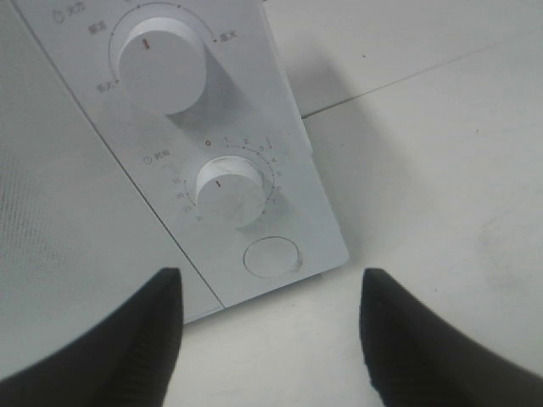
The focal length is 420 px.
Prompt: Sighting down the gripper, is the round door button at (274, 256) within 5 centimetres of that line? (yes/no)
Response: no

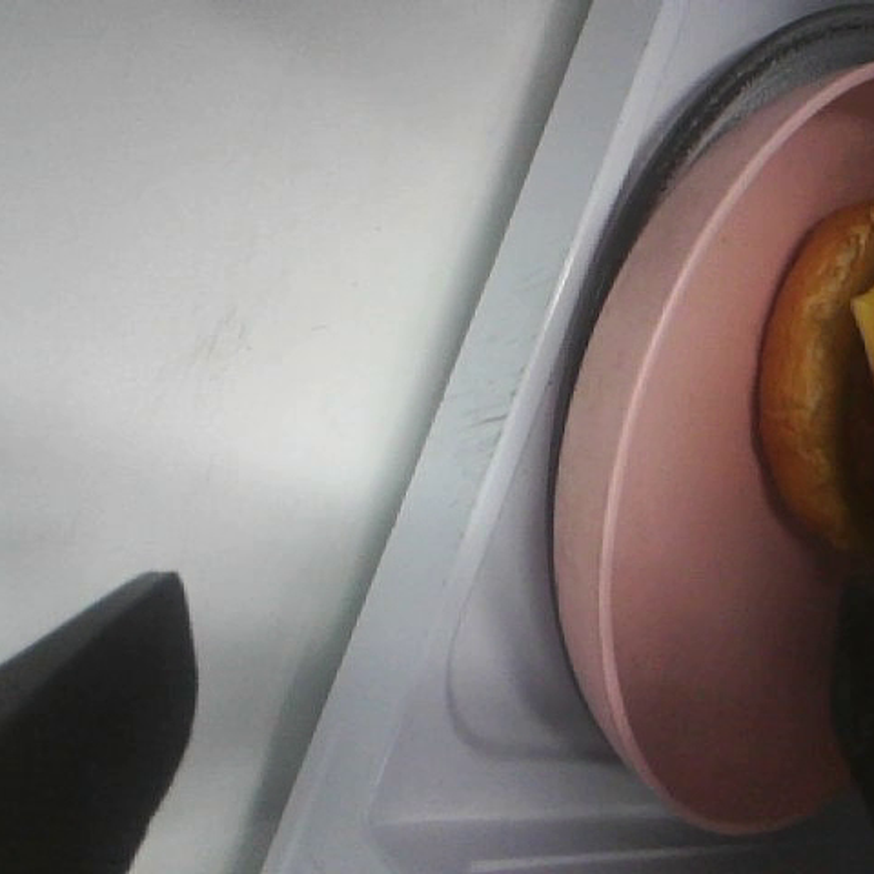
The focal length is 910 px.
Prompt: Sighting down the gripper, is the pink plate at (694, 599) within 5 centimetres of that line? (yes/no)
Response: no

